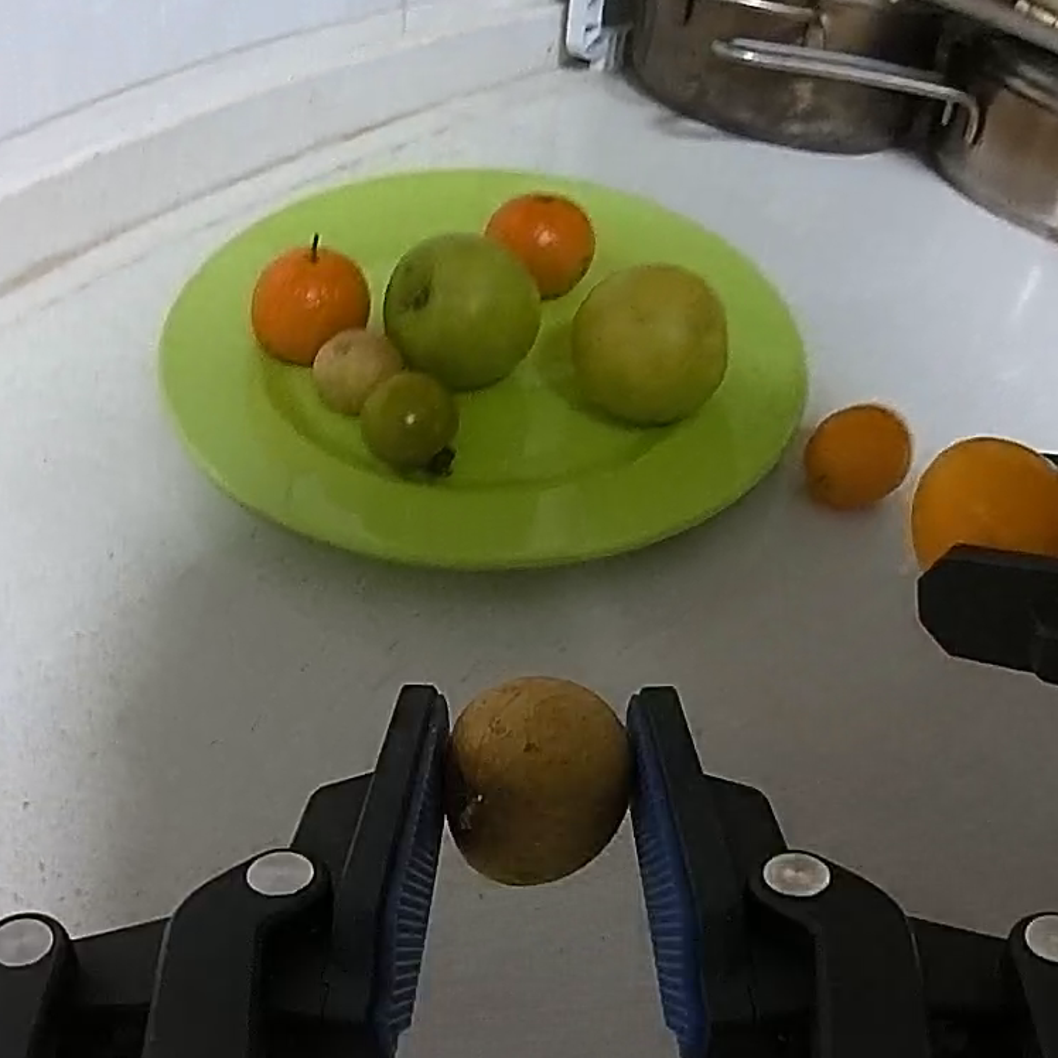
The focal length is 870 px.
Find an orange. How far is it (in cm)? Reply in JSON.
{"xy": [989, 491], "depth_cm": 13.0}
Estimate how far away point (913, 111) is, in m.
0.470
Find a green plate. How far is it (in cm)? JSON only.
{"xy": [549, 484], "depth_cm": 25.2}
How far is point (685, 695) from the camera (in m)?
0.216
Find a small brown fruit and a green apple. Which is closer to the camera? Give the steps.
Small brown fruit: pixel (542, 758), depth ≈ 10.3 cm
Green apple: pixel (463, 299), depth ≈ 25.7 cm
Depths: 10.3 < 25.7
Closer: small brown fruit
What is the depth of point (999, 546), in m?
0.126
